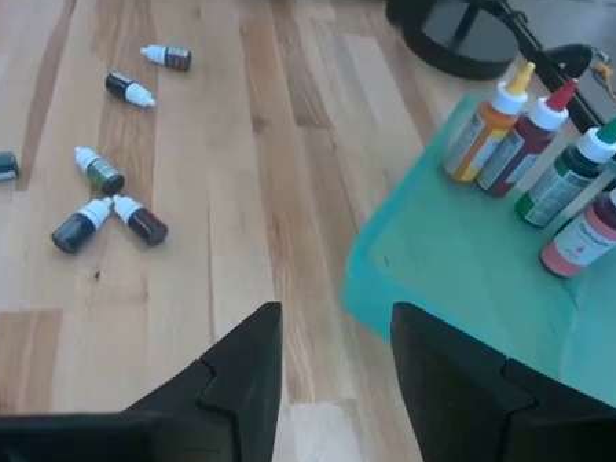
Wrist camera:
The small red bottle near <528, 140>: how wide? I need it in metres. Roughly 0.033 m.
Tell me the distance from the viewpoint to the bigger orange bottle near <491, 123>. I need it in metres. Roughly 0.378 m.
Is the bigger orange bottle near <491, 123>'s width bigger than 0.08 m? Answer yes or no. No.
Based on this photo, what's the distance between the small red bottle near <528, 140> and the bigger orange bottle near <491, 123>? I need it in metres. Roughly 0.035 m.
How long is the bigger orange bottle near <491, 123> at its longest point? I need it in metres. Roughly 0.115 m.
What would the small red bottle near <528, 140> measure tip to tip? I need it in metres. Roughly 0.117 m.
